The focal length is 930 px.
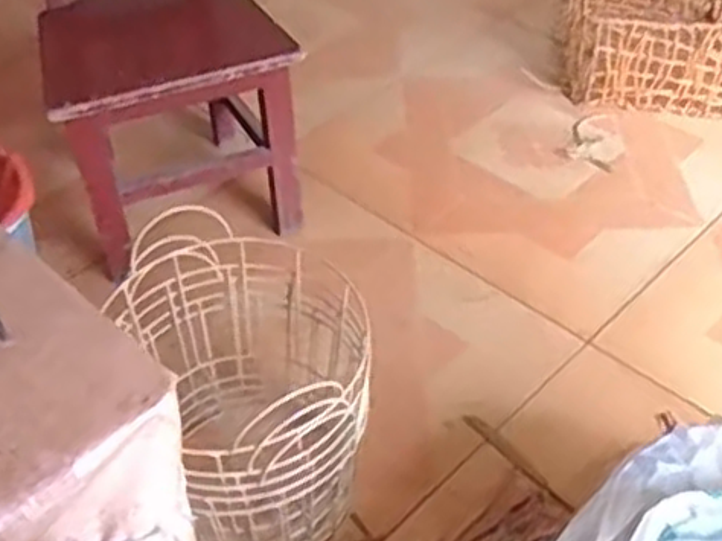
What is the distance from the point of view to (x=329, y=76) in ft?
5.012

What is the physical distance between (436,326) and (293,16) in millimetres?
709

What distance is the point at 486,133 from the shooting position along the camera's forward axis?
150.3 cm

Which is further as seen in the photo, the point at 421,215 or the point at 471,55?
the point at 471,55

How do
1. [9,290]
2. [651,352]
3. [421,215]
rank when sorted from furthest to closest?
1. [421,215]
2. [651,352]
3. [9,290]

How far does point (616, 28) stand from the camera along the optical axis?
1425mm

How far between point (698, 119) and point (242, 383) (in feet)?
2.936

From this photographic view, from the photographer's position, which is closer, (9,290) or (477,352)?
(9,290)

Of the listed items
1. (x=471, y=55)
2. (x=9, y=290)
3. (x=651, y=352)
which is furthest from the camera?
(x=471, y=55)

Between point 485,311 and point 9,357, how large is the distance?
2.389 feet

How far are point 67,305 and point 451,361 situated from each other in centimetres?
63.2

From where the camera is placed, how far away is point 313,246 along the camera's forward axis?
1.302 m

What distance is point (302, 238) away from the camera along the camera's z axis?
4.273ft

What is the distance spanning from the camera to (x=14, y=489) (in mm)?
541

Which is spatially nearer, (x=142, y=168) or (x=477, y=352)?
(x=477, y=352)

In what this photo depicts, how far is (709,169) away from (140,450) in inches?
42.70

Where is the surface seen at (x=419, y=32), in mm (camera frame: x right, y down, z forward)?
(108, -439, 1695)

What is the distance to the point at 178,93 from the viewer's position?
1094 mm

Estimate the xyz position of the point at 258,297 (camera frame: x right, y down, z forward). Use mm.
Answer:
(-113, 30, 1012)

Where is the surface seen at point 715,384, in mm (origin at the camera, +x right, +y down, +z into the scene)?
(422, 136, 1122)

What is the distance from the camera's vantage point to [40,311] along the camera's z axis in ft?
2.095

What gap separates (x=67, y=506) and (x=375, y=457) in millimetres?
524

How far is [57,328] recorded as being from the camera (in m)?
0.630
